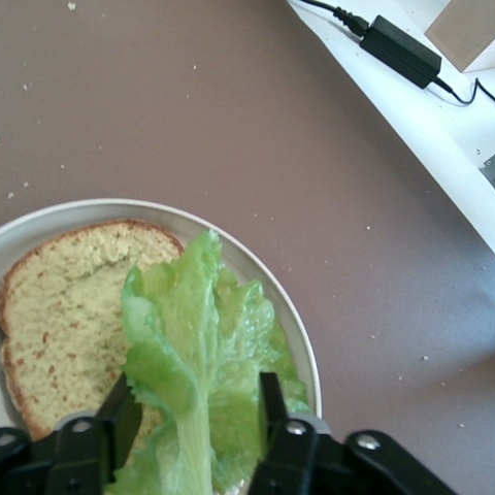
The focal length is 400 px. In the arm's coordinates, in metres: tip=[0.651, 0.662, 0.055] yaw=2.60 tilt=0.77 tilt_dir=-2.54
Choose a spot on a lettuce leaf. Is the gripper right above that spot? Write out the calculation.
Lettuce leaf: at (204, 381)
Where the gripper would land: (202, 394)
Gap right in the image ≈ -0.006 m
Gap up in the image ≈ 0.000 m
Image right, in the arm's axes = (cos(yaw), sin(yaw)) = (cos(2.60), sin(2.60)) = (-0.857, 0.516)
Image up, in the arm's axes = (-sin(yaw), cos(yaw)) = (-0.516, -0.857)
Move = gap right × image right + gap up × image up = -0.006 × (-0.857, 0.516) + 0.000 × (-0.516, -0.857) = (0.005, -0.003) m
New position = tip + move = (0.651, 0.662) + (0.005, -0.003) = (0.656, 0.659) m
Length of the move = √(0.005² + (-0.003)²) = 0.006 m
Lined up (within 0.02 m)? 0.006 < 0.02, so yes
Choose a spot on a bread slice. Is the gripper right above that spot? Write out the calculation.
Bread slice: at (65, 326)
Where the gripper would land: (202, 394)
Gap right in the image ≈ -0.058 m
Gap up in the image ≈ 0.035 m
Image right, in the arm's axes = (cos(yaw), sin(yaw)) = (cos(2.60), sin(2.60)) = (-0.857, 0.516)
Image up, in the arm's axes = (-sin(yaw), cos(yaw)) = (-0.516, -0.857)
Move = gap right × image right + gap up × image up = -0.058 × (-0.857, 0.516) + 0.035 × (-0.516, -0.857) = (0.032, -0.060) m
New position = tip + move = (0.651, 0.662) + (0.032, -0.060) = (0.683, 0.602) m
Length of the move = √(0.032² + (-0.060)²) = 0.068 m
Lined up (within 0.02 m)? 0.068 ≥ 0.02, so no
